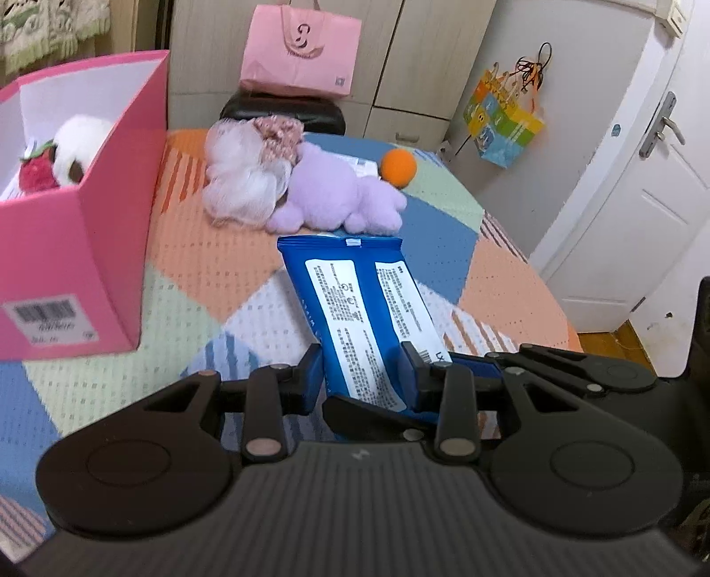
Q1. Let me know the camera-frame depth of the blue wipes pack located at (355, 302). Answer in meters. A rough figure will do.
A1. I'd say 0.16 meters.

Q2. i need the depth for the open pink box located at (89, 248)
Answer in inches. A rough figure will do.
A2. I'd say 4 inches.

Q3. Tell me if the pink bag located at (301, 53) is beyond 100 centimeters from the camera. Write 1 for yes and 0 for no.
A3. 0

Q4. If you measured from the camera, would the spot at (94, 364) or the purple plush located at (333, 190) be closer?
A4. Going with the spot at (94, 364).

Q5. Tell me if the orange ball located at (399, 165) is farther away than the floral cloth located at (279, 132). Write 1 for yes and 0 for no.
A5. 1

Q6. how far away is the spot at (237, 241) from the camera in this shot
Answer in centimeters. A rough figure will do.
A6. 24 centimeters.

